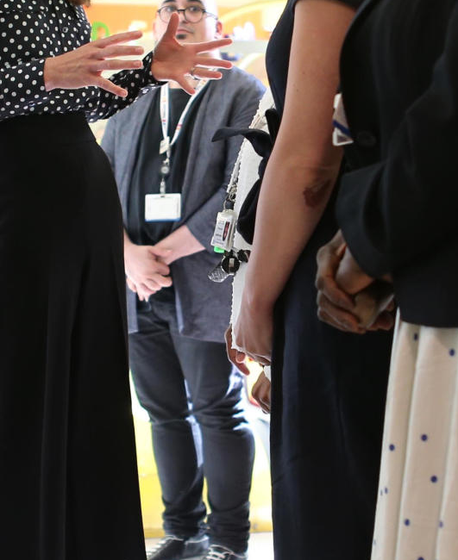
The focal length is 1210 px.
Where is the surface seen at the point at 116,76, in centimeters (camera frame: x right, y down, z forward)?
(-23, -42, 247)

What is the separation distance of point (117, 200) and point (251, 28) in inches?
225

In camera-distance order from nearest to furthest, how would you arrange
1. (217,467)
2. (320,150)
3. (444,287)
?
(444,287) < (320,150) < (217,467)

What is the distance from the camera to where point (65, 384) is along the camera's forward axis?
2290mm

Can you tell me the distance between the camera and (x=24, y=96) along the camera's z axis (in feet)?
7.13

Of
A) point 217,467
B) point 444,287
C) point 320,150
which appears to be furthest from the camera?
point 217,467

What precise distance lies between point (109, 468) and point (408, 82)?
1296mm

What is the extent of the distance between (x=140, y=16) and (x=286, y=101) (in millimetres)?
10892

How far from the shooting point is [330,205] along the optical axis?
5.42ft

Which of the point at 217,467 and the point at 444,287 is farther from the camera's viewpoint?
the point at 217,467

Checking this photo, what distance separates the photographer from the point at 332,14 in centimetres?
157

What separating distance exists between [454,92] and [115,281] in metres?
1.29

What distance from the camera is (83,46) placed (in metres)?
2.22

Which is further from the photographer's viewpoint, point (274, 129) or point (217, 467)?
point (217, 467)

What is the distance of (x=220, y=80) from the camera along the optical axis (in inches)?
155

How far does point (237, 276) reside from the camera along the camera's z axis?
2.08 metres

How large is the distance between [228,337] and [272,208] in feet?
2.02

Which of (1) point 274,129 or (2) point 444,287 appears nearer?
(2) point 444,287

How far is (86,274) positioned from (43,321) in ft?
0.42

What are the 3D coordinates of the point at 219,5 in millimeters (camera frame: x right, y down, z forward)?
(-89, -2562, 11231)

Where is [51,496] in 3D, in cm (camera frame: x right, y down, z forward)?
(-34, 41, 228)

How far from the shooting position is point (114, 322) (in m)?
2.36

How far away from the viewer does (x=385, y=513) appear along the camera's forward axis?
126cm
